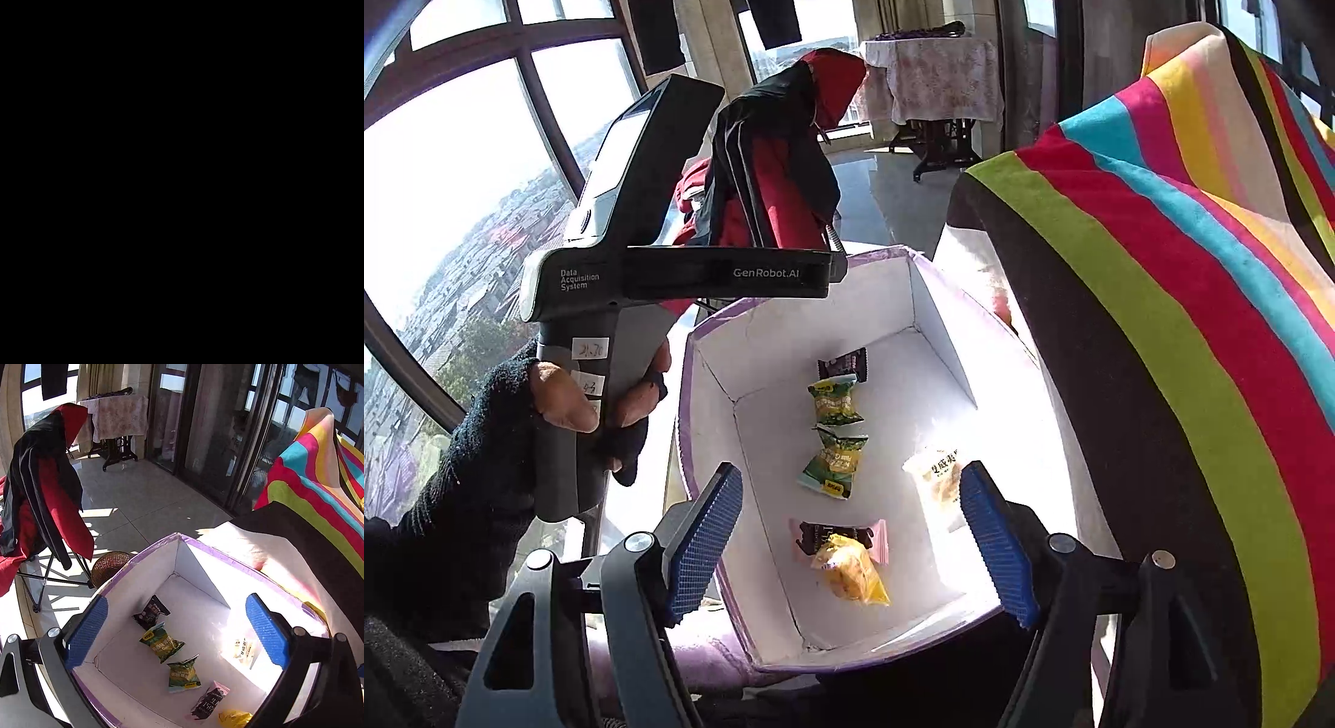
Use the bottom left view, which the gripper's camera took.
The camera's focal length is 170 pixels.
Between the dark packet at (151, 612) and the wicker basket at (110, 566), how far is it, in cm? approximately 55.8 cm
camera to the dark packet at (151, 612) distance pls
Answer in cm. approximately 27.4 cm
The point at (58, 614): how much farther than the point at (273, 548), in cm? approximately 42.1 cm
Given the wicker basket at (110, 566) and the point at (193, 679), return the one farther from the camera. the wicker basket at (110, 566)
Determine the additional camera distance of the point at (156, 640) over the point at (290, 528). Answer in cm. approximately 9.9 cm
